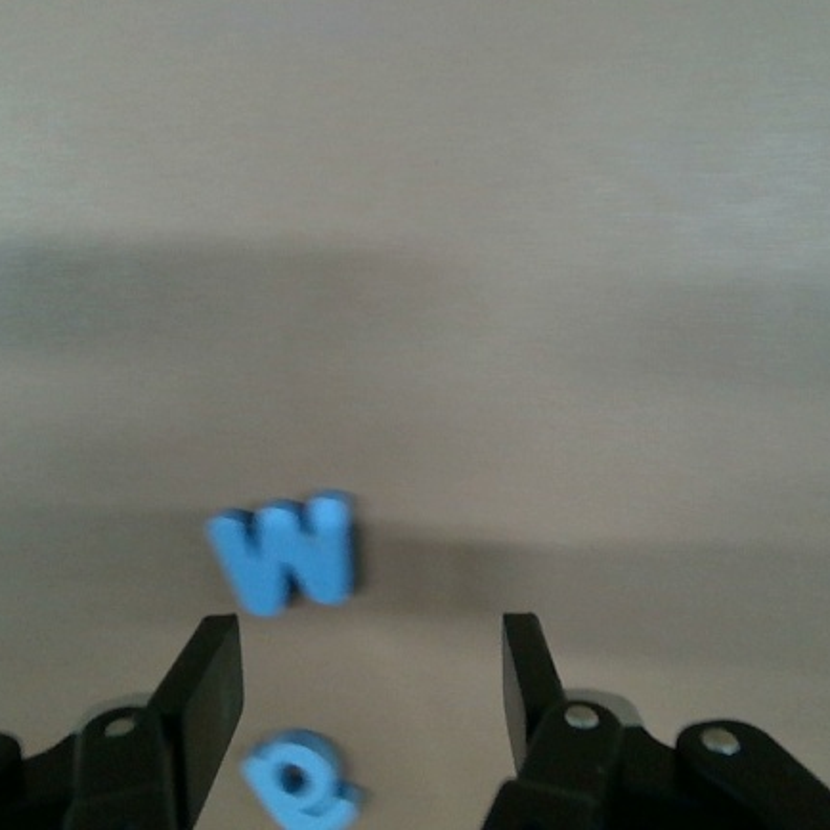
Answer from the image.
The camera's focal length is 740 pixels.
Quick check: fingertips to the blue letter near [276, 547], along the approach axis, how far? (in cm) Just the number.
4.9
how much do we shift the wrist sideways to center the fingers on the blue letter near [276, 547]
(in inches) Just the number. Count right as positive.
-1.2
